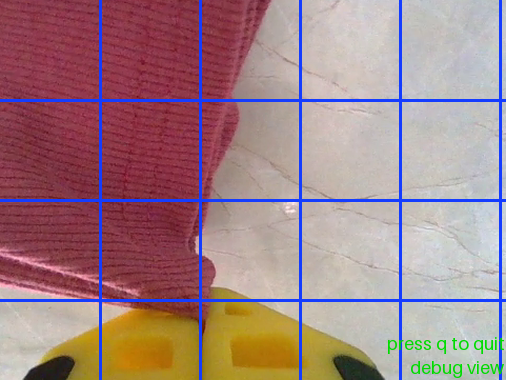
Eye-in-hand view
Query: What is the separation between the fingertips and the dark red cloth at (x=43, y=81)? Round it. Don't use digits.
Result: Six centimetres.
